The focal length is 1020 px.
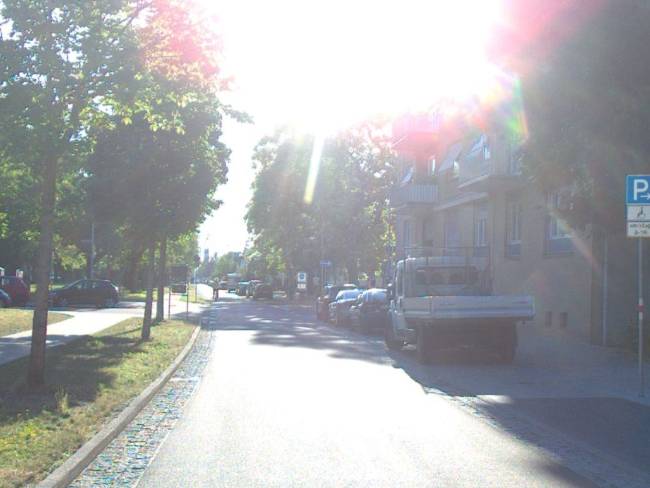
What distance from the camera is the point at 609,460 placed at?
30.7 ft

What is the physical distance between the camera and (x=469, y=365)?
66.4 ft

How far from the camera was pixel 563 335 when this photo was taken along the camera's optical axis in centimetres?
2853

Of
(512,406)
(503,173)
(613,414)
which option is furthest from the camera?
(503,173)

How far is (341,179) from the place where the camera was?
76551 millimetres

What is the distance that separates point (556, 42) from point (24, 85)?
42.8 feet

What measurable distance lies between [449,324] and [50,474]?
16.7m

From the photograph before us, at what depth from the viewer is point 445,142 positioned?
4326cm

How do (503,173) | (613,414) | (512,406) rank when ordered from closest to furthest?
1. (613,414)
2. (512,406)
3. (503,173)

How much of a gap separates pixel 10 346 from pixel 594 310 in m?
14.8

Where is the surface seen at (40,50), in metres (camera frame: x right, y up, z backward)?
(-3.96, 2.57, -14.31)

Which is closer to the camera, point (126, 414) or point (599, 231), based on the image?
point (126, 414)

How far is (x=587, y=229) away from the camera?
1072 inches

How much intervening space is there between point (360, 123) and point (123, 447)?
65.0m

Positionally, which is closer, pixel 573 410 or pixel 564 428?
pixel 564 428

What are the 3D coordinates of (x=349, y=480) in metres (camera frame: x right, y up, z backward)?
(0.19, -1.72, -7.75)

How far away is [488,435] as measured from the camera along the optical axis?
1065cm

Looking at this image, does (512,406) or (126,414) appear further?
(512,406)

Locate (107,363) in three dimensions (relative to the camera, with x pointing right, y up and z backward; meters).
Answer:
(-3.84, -2.00, -17.92)

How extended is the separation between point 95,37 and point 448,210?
3105cm

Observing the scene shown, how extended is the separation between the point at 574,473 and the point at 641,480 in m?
0.56

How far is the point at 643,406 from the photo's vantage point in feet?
44.9

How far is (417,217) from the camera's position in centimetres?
4785
